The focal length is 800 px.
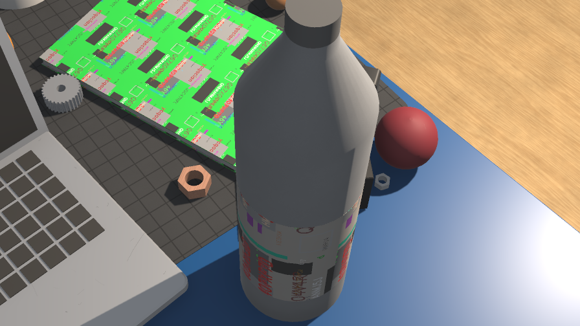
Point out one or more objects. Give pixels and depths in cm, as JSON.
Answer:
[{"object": "gear", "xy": [62, 93], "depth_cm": 75.3}, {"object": "bottle", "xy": [301, 162], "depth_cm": 45.9}, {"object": "ball", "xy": [406, 138], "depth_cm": 69.4}, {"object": "book", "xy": [167, 64], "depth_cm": 78.3}]

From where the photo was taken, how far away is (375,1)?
5.736 feet

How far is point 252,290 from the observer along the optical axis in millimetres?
633

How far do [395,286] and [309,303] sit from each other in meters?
0.09

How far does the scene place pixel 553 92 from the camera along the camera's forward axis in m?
1.62

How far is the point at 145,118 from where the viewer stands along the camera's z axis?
0.75 meters

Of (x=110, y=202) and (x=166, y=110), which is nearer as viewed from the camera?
(x=110, y=202)

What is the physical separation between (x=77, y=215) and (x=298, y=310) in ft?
0.68

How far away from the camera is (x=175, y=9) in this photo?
82.5 centimetres

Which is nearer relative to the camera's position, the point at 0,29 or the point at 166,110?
the point at 0,29

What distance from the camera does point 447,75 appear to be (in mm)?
1637

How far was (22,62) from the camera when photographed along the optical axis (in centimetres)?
79.2

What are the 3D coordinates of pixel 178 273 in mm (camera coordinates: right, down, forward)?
(-91, 90, 656)

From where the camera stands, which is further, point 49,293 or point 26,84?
point 26,84

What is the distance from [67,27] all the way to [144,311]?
1.101 feet

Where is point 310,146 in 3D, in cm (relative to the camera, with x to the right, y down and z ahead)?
(1.2, -0.9, 45.3)

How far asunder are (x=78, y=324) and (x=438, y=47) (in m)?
1.21

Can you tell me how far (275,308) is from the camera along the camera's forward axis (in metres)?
0.63
